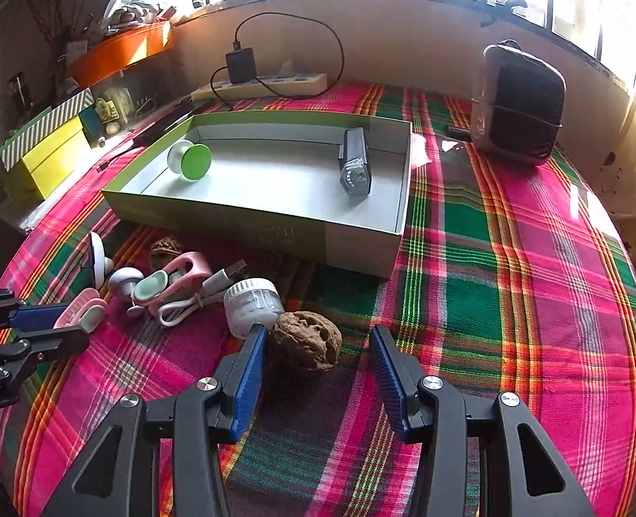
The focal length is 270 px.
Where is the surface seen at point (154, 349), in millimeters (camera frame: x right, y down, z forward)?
(-92, 51, 126)

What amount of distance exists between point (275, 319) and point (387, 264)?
0.214 feet

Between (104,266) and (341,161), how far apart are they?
0.194 m

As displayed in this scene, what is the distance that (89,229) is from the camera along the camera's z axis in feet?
0.667

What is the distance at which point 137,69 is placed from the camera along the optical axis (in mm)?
370

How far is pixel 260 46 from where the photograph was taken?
0.425m

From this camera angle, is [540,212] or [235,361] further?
[540,212]

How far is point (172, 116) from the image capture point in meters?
0.361

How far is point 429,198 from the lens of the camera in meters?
0.197

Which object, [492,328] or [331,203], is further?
[331,203]

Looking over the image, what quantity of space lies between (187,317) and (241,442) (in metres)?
0.076

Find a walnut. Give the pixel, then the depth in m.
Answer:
(306, 339), 0.102 m

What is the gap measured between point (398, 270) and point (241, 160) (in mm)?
180

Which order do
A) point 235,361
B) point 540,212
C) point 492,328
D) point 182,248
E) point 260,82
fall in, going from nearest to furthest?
point 235,361 < point 492,328 < point 182,248 < point 540,212 < point 260,82

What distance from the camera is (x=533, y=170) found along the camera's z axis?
238 mm

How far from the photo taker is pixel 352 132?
0.689 ft

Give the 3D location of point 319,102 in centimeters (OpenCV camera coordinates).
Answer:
(0.3, -23.1, 35.5)

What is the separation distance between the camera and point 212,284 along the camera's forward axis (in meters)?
0.134
